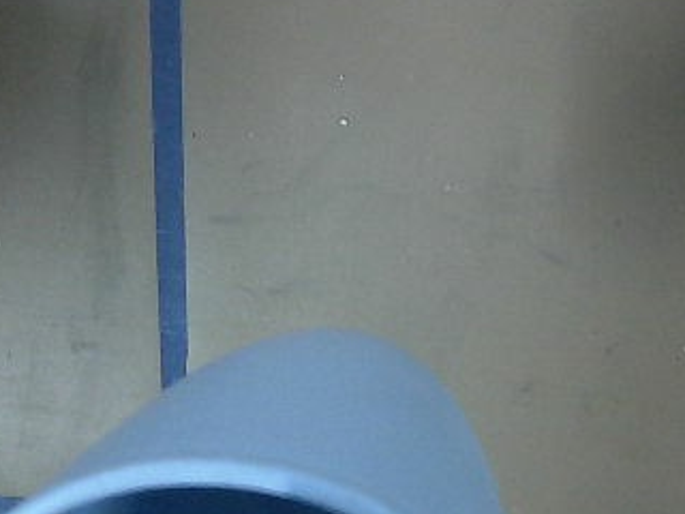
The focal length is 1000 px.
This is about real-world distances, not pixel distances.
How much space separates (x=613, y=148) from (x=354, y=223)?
0.087m

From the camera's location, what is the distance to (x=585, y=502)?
0.348 meters

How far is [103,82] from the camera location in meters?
0.329

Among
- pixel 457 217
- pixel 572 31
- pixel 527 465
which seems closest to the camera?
pixel 572 31

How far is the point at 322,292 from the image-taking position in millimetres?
340

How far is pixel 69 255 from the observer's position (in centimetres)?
35.1

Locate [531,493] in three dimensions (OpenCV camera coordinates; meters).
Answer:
(0.067, 0.084, 0.351)

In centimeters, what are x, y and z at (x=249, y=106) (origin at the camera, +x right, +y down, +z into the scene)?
(-3.0, -4.9, 32.4)

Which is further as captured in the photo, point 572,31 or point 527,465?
point 527,465

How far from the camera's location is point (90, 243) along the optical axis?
34.8cm

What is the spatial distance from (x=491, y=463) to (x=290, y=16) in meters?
0.166

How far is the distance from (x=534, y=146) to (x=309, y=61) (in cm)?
7.6

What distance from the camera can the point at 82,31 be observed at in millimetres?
325

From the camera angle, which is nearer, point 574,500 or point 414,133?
point 414,133

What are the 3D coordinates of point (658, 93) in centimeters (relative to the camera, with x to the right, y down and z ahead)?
(9.8, -5.1, 30.1)

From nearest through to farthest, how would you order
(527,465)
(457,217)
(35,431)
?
(457,217)
(527,465)
(35,431)

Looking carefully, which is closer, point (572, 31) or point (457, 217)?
point (572, 31)

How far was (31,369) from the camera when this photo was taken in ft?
1.205

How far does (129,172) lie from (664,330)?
7.30 inches

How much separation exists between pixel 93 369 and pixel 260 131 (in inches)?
4.25

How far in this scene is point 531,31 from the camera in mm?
301

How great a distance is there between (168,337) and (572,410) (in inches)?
5.62

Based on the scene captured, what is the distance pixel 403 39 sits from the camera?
0.309 meters
